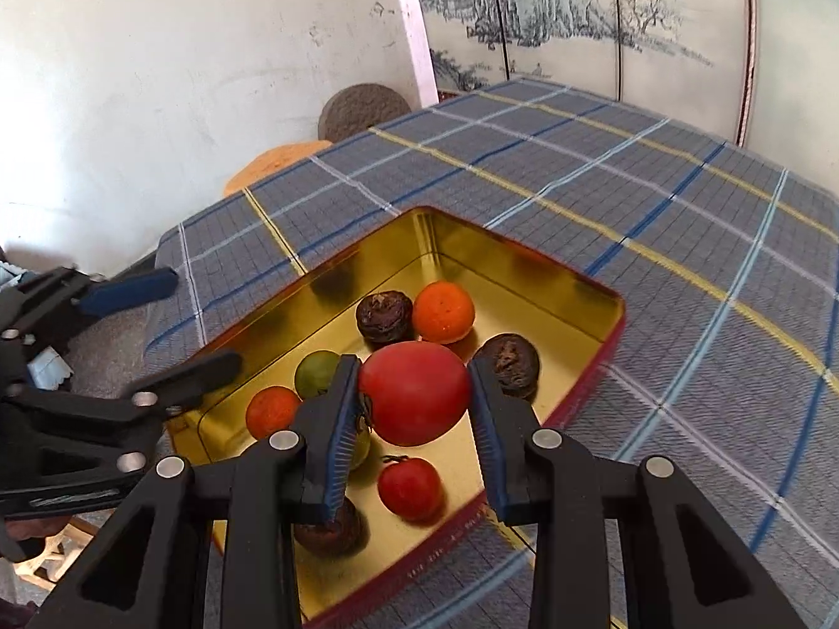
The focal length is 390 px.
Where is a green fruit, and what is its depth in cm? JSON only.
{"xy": [313, 377], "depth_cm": 21.1}
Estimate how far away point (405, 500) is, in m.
0.159
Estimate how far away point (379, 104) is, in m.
1.655
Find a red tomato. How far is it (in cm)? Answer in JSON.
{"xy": [414, 385], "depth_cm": 10.2}
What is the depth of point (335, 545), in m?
0.149
